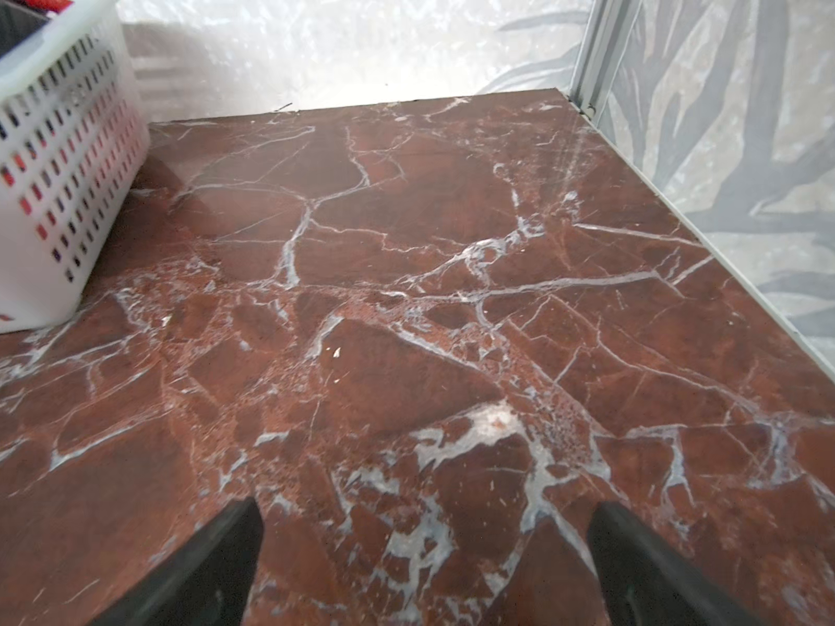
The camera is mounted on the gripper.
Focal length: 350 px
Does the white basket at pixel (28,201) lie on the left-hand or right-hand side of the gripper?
The white basket at pixel (28,201) is positioned to the gripper's left.
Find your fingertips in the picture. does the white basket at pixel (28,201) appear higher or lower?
In the picture, the white basket at pixel (28,201) appears higher than the fingertips.
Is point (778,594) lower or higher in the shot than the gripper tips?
Point (778,594) is lower in the shot.
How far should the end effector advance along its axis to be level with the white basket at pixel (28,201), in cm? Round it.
Along where the gripper points, the separation between its tips and the white basket at pixel (28,201) is 11 cm.
